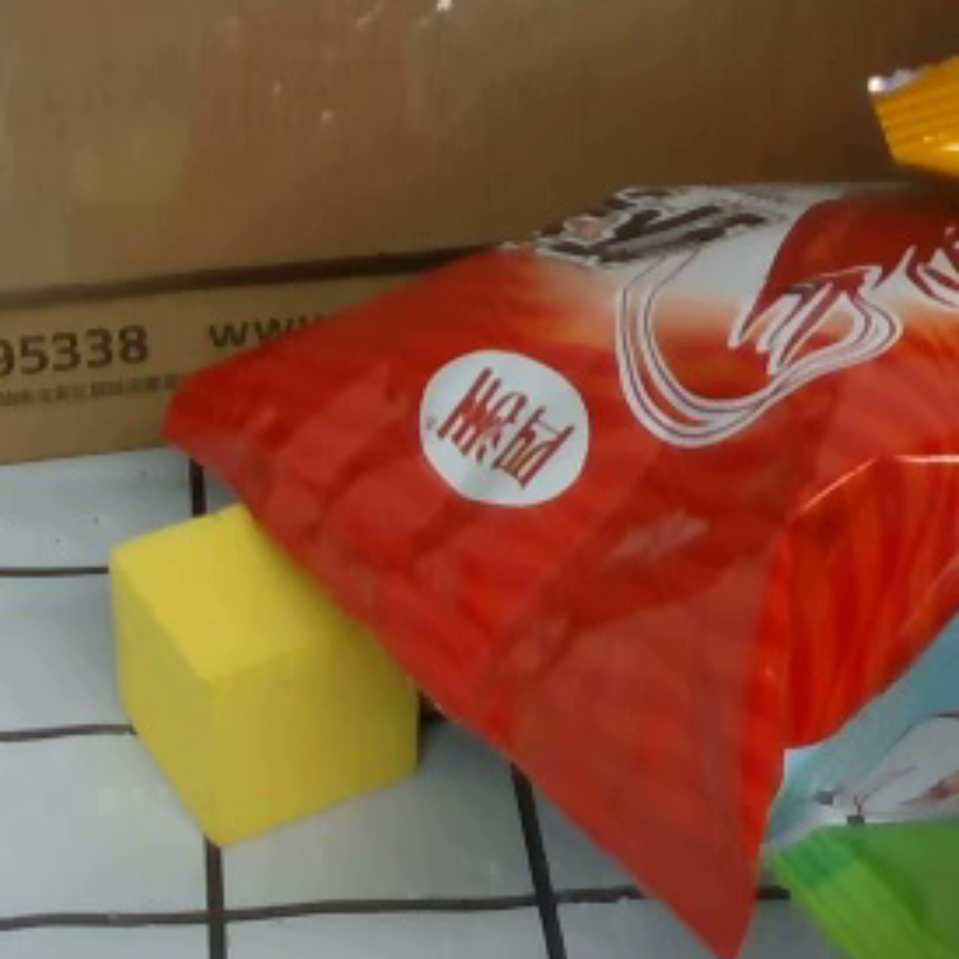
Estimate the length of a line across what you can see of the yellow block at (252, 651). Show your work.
Real size ≈ 4.7 cm
Edges: (201, 516), (315, 814)
Apparent size = √((315 − 201)² + (814 − 516)²) = 319 px
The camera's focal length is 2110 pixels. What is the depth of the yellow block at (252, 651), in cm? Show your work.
Distance = focal length × real size ÷ apparent size = 2110 × 4.7 ÷ 319 = 31.1 cm
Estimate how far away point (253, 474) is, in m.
0.306
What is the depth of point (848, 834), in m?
0.259
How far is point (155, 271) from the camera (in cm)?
36.1
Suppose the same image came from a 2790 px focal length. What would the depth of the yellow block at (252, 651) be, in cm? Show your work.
Distance = focal length × real size ÷ apparent size = 2790 × 4.7 ÷ 319 = 41.1 cm
